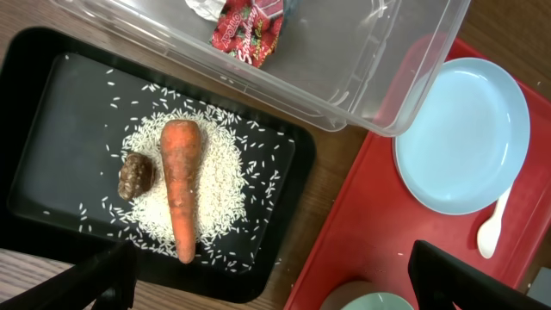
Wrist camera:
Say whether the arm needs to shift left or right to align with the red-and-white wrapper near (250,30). left
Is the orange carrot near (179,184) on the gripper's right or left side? left
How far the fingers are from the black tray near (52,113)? 27.5 centimeters
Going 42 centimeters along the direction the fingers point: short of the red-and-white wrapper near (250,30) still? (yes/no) no
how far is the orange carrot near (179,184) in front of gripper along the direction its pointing 14.9 centimeters
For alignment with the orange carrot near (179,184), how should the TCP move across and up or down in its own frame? left: 8.9 centimeters, down: 6.6 centimeters
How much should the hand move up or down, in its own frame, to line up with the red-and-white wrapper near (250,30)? up: 6.3 centimeters
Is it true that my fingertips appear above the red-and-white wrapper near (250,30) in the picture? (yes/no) no
